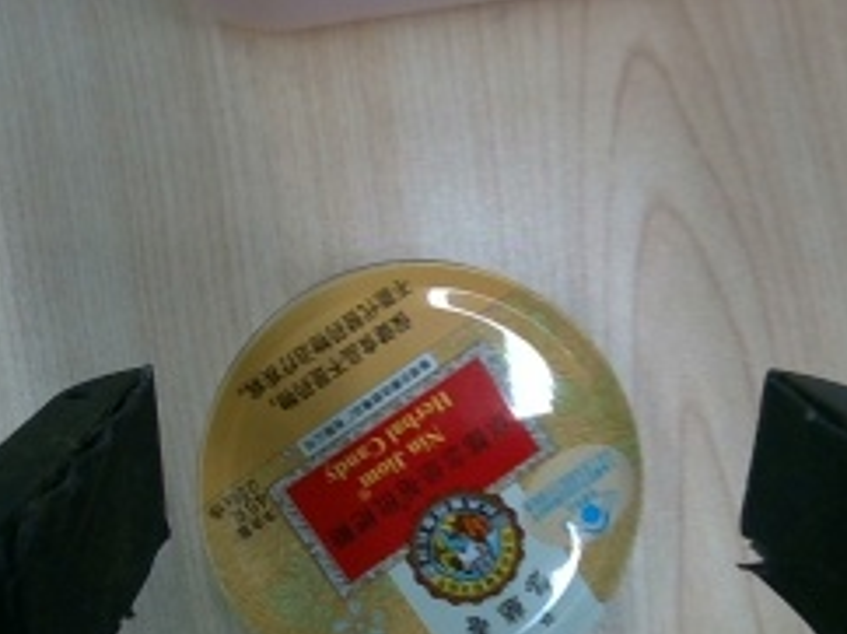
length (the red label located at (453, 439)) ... 36 millimetres
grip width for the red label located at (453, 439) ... 14 millimetres
